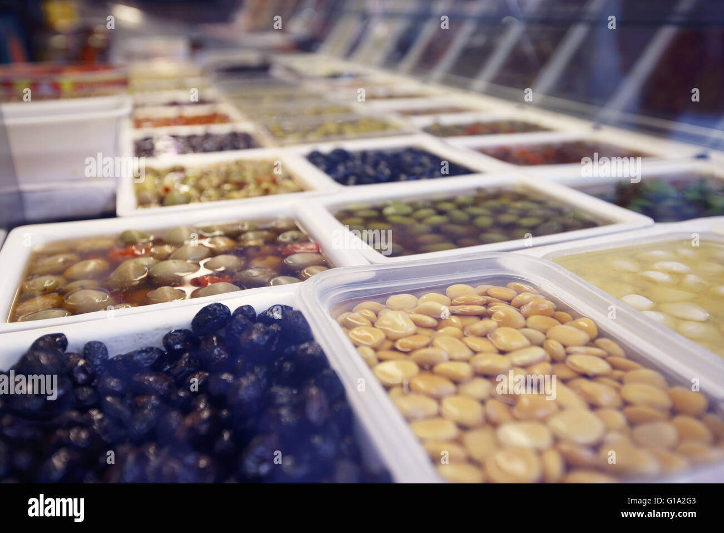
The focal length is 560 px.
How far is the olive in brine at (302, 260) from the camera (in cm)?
28.1
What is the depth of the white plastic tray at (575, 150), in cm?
48.9
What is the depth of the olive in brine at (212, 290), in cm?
24.8
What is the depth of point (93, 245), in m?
0.300
